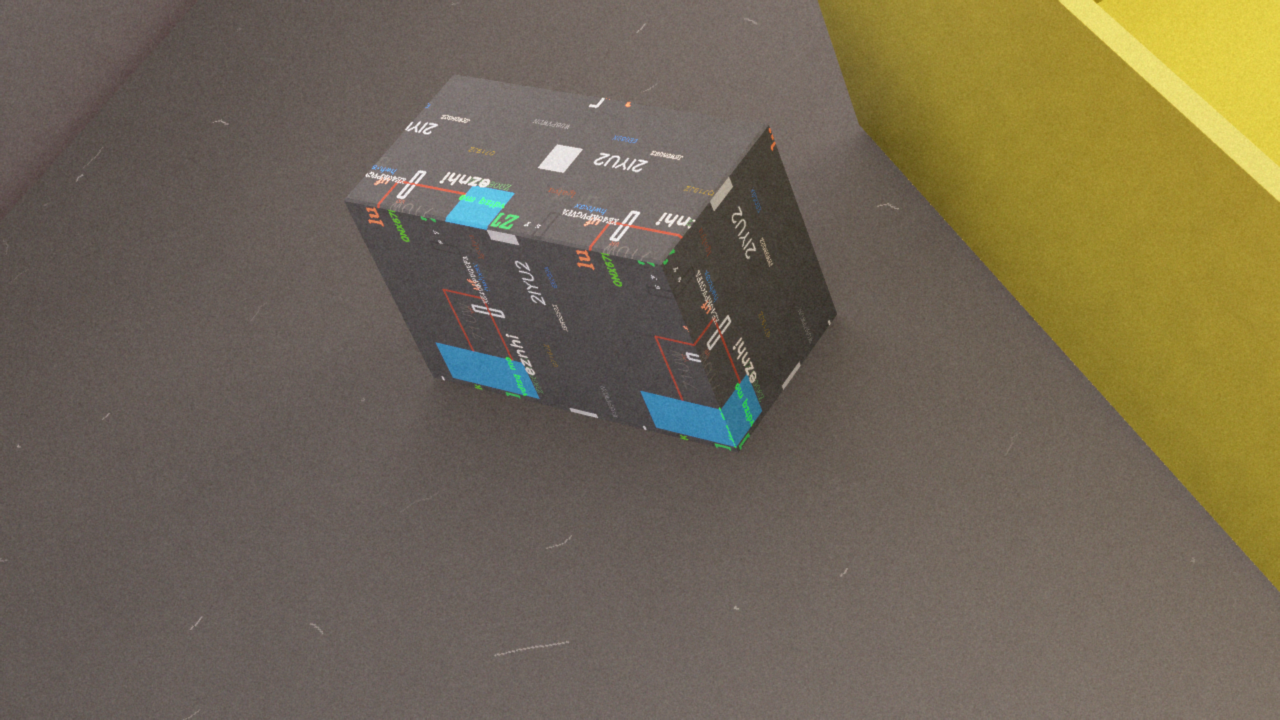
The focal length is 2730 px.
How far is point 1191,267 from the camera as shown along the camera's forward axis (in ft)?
2.12

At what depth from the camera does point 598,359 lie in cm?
82.2

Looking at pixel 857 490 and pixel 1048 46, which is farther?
pixel 857 490

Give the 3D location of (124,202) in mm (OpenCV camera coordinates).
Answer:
(-192, -59, 1017)

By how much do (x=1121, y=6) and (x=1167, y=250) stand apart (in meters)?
0.27

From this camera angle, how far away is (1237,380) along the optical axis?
25.83 inches

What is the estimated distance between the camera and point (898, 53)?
810 millimetres

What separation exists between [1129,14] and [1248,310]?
0.30 meters

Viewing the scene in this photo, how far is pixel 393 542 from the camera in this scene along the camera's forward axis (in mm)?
837

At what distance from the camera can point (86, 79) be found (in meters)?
1.10

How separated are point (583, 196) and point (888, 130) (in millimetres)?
124

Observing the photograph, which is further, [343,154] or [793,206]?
[343,154]

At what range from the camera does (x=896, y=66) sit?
0.82 meters

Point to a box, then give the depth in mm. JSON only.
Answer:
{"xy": [597, 256], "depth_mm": 781}

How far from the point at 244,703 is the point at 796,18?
1.066ft

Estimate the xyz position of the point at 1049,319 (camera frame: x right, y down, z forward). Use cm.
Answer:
(12.0, -1.2, 79.9)

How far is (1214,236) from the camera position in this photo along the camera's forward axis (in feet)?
2.03
